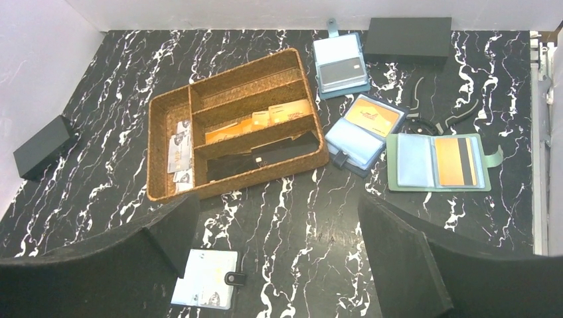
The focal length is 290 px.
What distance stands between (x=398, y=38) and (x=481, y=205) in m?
0.36

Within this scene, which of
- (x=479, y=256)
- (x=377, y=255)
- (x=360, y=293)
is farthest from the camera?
(x=360, y=293)

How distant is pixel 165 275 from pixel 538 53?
2.352 feet

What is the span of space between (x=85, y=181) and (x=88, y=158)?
6.3cm

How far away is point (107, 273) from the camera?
7.8cm

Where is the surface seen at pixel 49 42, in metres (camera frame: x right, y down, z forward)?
(-0.660, -0.341, 0.808)

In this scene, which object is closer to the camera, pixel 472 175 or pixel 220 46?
pixel 472 175

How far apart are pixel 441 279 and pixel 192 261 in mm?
535

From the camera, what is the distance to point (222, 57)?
2.397 feet

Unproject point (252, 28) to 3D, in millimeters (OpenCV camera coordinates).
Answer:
(-76, -346, 743)

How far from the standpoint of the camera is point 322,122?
23.21 inches

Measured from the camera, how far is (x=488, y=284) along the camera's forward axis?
0.191 feet

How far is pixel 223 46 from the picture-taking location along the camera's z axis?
0.74m

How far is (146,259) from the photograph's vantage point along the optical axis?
99 millimetres

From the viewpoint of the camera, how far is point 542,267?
0.153 ft

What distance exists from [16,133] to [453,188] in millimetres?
1047

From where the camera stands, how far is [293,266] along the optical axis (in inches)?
19.58

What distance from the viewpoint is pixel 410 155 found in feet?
1.63

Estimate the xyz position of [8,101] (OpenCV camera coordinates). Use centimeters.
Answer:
(-71.0, -15.7, 74.1)

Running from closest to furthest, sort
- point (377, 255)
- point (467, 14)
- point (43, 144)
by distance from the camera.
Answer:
point (377, 255) → point (467, 14) → point (43, 144)

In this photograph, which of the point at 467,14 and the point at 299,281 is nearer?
the point at 299,281

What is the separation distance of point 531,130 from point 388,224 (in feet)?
1.78

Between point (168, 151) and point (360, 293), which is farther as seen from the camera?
point (168, 151)
